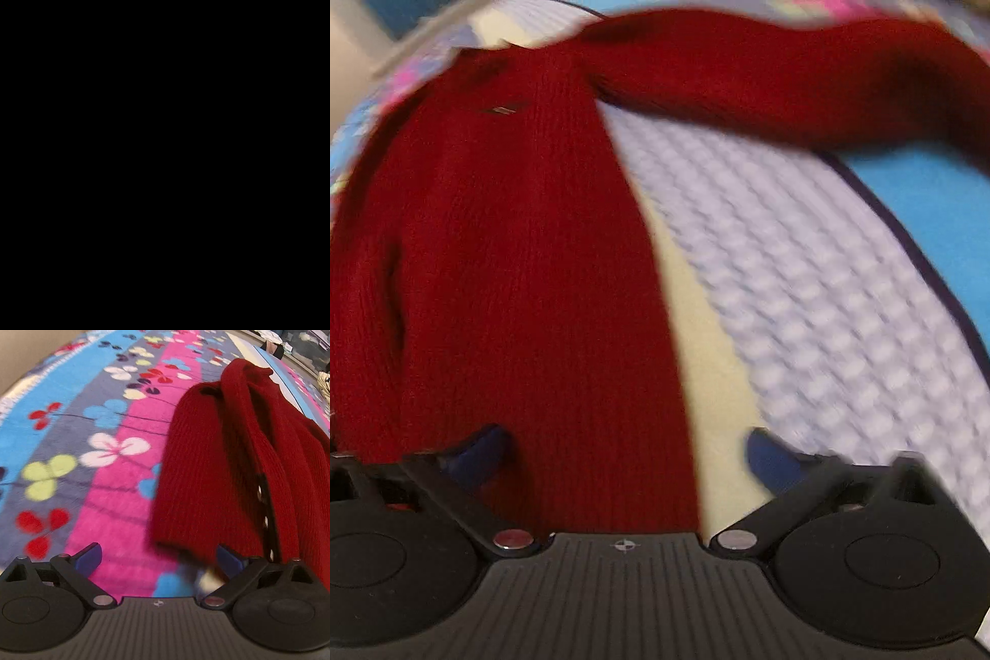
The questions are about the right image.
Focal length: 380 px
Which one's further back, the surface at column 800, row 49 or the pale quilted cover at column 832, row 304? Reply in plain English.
Probably the surface at column 800, row 49.
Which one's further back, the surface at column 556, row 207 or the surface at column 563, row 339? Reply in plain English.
Probably the surface at column 556, row 207.
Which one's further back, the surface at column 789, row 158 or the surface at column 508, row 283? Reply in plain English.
Probably the surface at column 789, row 158.
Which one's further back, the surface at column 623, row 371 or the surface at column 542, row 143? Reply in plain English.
Probably the surface at column 542, row 143.
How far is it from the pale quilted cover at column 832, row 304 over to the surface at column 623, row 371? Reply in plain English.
My estimate is 10.0 cm.
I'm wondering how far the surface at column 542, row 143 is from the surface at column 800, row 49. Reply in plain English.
It comes to 19.2 cm.
